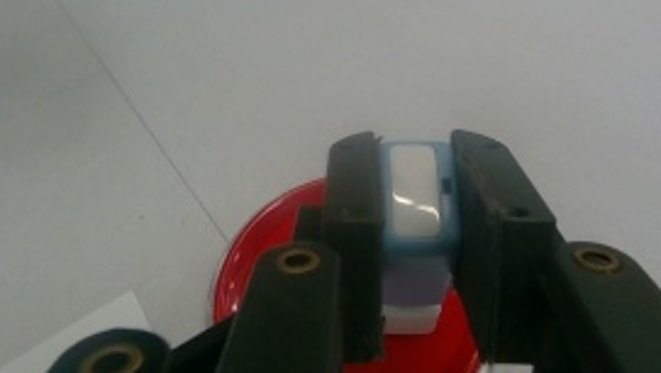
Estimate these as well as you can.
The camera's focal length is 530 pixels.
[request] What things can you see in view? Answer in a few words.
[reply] Black gripper, blue and white object, red dish, pale surface
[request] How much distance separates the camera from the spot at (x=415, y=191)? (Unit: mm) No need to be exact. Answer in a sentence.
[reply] The camera sees the spot at (x=415, y=191) at a depth of 91 mm.
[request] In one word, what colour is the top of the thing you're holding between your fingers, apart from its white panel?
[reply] Blue
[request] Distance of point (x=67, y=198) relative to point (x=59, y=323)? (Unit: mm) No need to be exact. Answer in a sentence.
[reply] The actual distance between point (x=59, y=323) and point (x=67, y=198) is close to 47 mm.
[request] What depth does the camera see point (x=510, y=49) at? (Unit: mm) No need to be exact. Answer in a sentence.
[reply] From the lens, point (x=510, y=49) is about 213 mm away.
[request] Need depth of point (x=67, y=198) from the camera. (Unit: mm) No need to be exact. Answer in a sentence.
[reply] The camera sees point (x=67, y=198) at a depth of 194 mm.
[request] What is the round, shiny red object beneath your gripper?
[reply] A red plate or dish
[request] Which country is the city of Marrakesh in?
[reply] Marrakesh is in Morocco.
